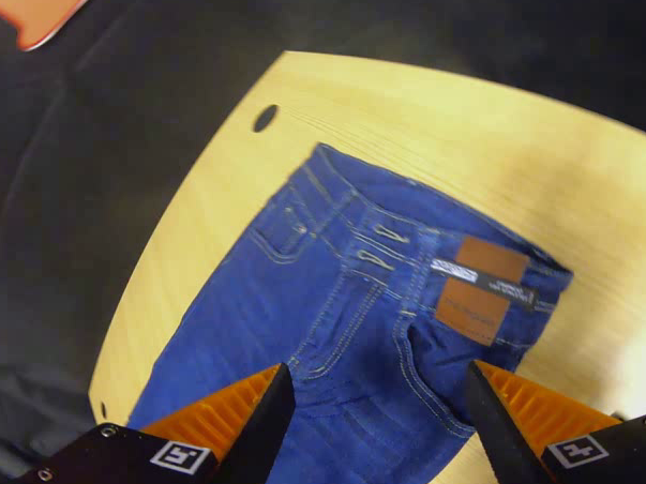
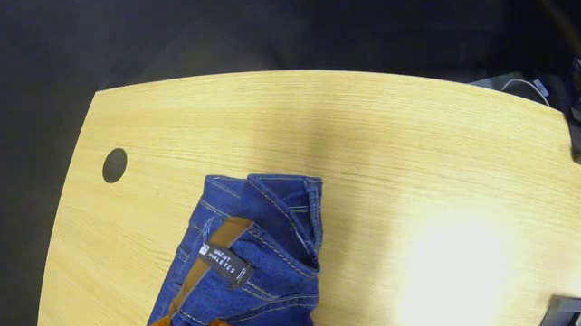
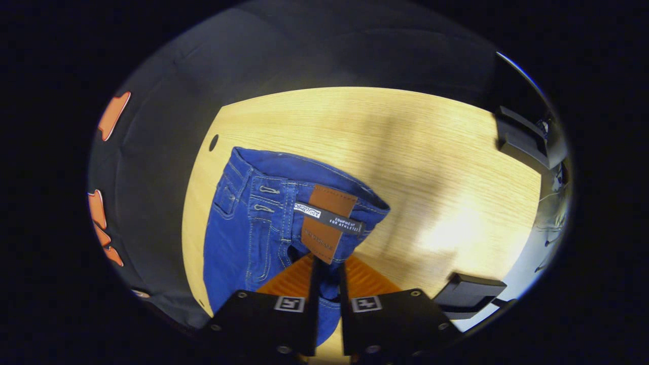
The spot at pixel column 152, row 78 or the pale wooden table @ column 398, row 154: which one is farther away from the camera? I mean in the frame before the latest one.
the spot at pixel column 152, row 78
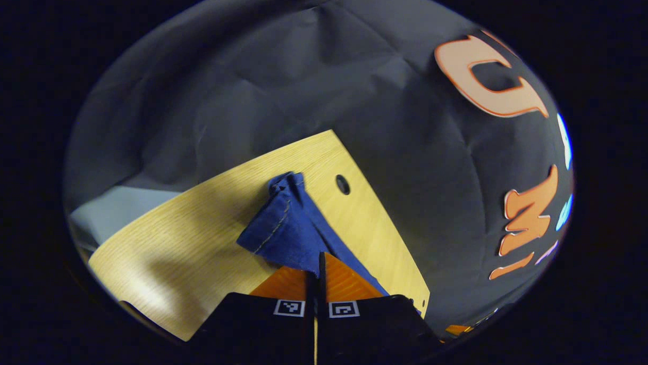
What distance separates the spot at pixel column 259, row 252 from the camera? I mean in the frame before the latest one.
18.0 cm
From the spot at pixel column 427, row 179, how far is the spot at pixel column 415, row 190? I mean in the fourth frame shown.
4.3 cm
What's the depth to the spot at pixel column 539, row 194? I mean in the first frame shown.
20.9 cm
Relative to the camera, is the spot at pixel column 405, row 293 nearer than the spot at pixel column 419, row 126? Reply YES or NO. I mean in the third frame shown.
YES
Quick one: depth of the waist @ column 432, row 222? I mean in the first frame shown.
24.5 cm
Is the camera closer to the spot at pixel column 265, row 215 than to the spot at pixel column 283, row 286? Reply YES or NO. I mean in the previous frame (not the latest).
NO
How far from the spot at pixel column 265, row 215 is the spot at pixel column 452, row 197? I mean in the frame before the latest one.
20.2 cm
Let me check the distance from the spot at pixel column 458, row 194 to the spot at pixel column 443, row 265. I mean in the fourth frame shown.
29.4 cm
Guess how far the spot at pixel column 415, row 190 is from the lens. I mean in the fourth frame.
34.0 cm
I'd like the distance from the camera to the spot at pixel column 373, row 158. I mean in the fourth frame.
37.0 cm
